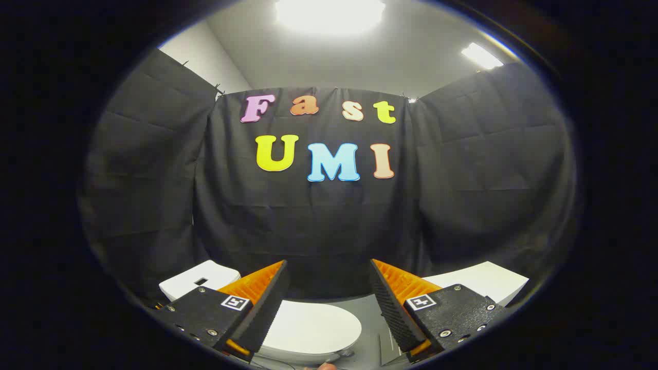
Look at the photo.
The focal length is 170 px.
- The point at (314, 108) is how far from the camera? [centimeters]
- roughly 127.4 cm
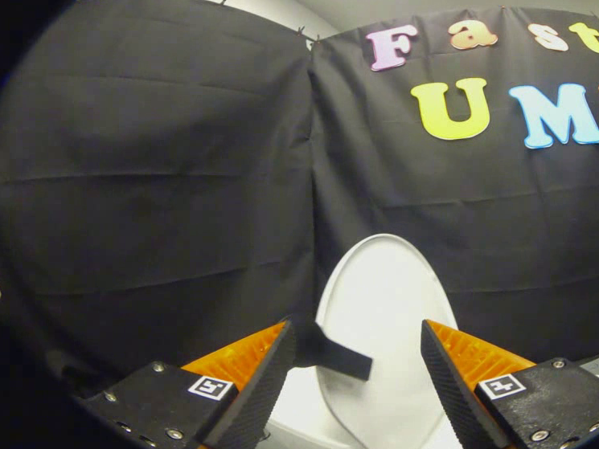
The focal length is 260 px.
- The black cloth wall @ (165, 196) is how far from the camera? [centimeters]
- roughly 78.8 cm
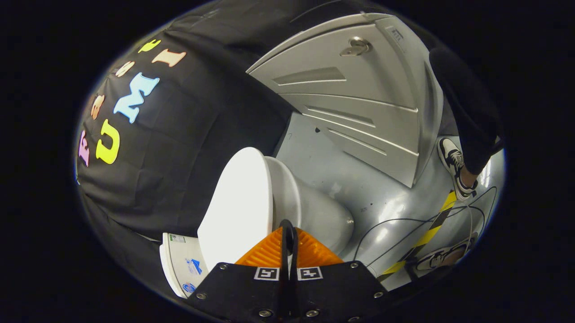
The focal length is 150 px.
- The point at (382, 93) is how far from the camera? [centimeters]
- roughly 12.3 cm
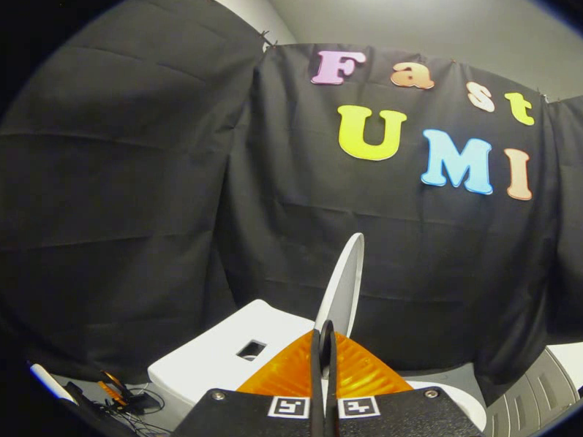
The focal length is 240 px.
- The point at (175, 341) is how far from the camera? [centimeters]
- roughly 79.2 cm
